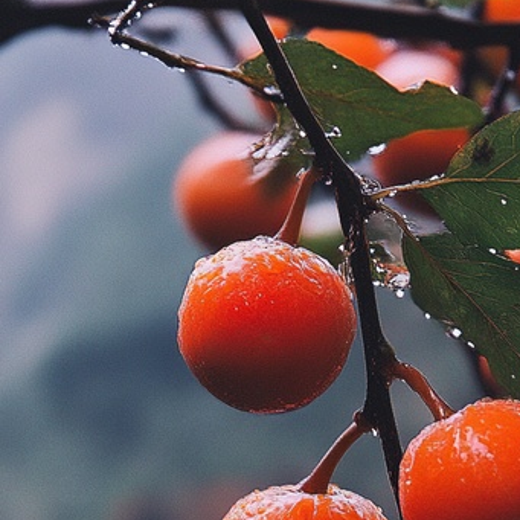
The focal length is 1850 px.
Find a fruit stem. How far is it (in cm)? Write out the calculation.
Pixel: (334, 456)
Endpoints: (307, 491), (363, 417)
Apparent size = √((363 − 307)² + (491 − 417)²) = 93 px
Physical size ≈ 2.5 cm
Depth = focal length × physical size ÷ apparent size = 1850 × 2.5 ÷ 93 = 49.7 cm
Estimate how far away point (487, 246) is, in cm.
50.9
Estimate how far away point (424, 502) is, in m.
0.472
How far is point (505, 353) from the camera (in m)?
0.510
